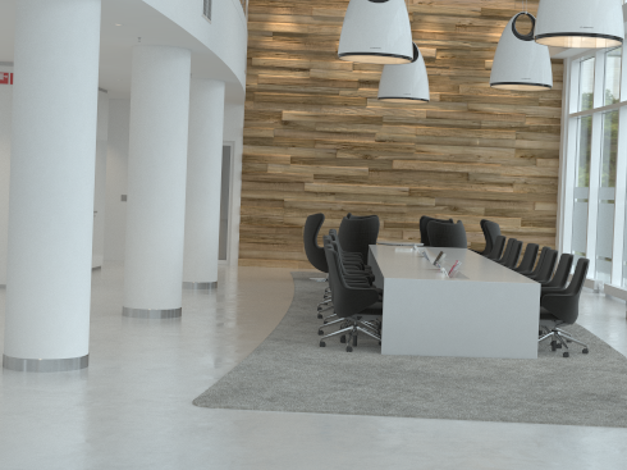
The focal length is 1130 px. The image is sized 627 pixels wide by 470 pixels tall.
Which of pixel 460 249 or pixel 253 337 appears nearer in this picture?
pixel 253 337

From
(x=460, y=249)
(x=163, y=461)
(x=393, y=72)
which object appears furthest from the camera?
(x=393, y=72)

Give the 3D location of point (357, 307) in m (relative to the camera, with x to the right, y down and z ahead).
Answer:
(0.43, 0.70, 10.93)

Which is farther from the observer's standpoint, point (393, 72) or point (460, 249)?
point (393, 72)

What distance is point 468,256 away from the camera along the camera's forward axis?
1494 cm

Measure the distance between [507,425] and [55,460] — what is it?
2967mm

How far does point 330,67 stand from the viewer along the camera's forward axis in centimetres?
2193

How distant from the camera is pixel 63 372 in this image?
943 cm

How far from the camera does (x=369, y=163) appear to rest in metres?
22.0

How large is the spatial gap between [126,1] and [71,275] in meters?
2.45

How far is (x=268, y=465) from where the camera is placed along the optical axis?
6442mm

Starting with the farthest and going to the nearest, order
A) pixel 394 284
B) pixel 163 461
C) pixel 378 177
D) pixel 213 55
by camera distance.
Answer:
pixel 378 177 > pixel 213 55 > pixel 394 284 > pixel 163 461

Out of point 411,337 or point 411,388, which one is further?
point 411,337

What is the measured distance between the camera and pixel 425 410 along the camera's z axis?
807cm

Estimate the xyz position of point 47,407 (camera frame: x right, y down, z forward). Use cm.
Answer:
(-178, 117, 795)

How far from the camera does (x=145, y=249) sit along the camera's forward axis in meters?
13.2

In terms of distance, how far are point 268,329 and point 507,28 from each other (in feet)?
19.0

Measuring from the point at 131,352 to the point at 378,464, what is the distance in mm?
4524

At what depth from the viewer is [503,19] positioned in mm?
21721

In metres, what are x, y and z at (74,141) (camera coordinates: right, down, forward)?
(-1.90, -0.75, 9.40)

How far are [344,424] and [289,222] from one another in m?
14.6

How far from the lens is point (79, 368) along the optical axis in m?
9.58

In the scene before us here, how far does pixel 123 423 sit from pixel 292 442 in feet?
3.88
